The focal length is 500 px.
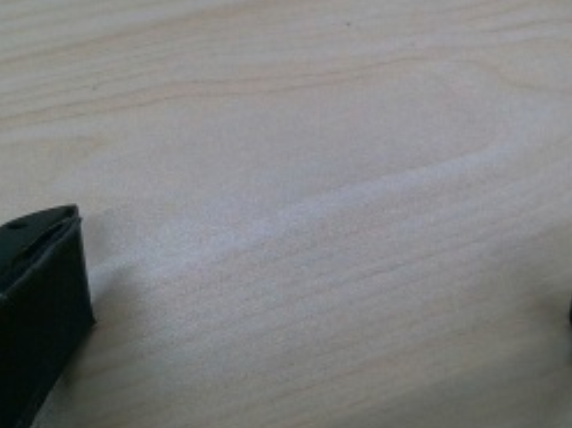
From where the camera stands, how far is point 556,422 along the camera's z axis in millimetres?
110

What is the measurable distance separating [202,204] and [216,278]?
2.0 cm

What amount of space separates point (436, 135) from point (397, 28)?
4.0 centimetres

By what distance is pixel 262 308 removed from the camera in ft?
0.392

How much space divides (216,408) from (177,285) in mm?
30

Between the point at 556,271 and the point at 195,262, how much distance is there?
0.089 m

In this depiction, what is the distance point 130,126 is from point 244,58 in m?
0.039

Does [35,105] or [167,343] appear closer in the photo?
[167,343]

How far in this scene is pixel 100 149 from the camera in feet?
0.447

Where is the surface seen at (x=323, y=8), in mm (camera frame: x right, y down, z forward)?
(12, -66, 158)

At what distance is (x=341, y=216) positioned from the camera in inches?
5.09

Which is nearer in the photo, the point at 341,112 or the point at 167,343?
the point at 167,343

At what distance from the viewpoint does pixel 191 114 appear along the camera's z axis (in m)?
0.141

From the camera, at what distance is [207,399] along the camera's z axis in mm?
111

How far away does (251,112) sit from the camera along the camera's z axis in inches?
5.59

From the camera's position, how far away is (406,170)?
5.32 inches

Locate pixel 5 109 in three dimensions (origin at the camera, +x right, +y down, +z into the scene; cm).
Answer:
(-7.9, -3.0, 14.1)

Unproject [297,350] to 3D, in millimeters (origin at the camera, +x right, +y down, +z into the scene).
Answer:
(3, 31, 116)

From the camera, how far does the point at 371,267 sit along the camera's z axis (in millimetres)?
124

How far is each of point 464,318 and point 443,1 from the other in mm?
103

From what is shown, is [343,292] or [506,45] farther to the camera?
[506,45]
